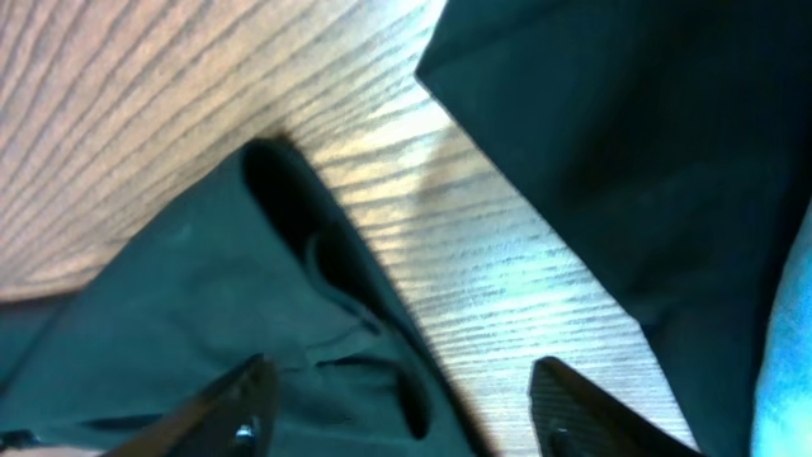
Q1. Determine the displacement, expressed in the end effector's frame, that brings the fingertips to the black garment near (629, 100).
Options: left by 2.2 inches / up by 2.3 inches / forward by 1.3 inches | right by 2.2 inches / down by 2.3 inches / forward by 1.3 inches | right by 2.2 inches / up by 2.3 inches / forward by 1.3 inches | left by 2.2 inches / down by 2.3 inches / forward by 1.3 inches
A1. right by 2.2 inches / up by 2.3 inches / forward by 1.3 inches

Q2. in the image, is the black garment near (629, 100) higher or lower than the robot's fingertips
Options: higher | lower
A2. higher

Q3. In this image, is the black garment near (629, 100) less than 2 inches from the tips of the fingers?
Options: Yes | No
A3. No

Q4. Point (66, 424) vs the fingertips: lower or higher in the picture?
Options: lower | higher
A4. lower

